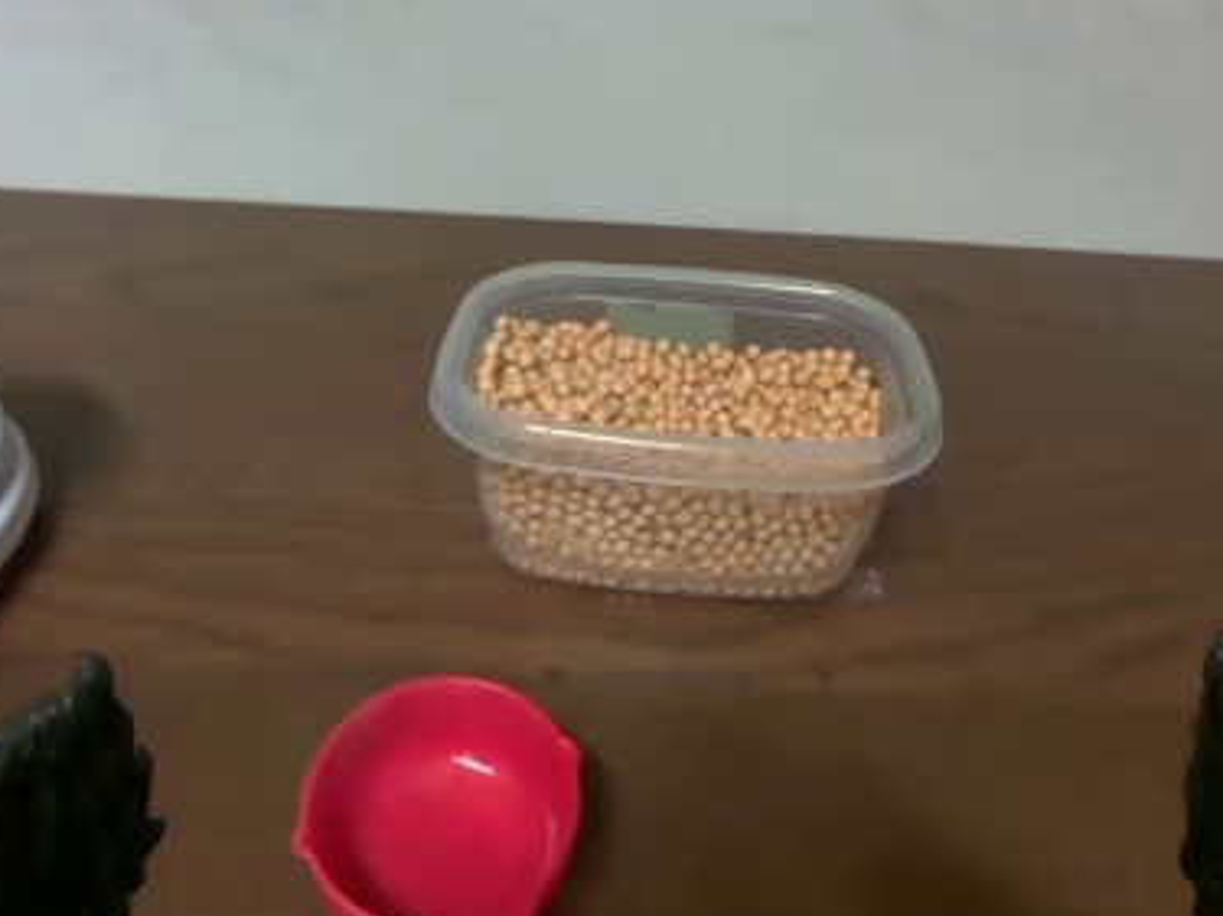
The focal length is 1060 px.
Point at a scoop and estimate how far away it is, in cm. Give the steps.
Position in the image: (441, 793)
Edge pixels: (305, 794), (567, 852)
Span in pixels = √((567 - 305)² + (852 - 794)²) = 268 px
Actual span ≈ 6.2 cm
Distance = focal length · actual span / span in pixels = 1060 · 6.2 / 268 = 24.5 cm
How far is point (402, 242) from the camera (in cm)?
57.4
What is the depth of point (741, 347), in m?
0.391
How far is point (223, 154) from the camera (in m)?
0.591
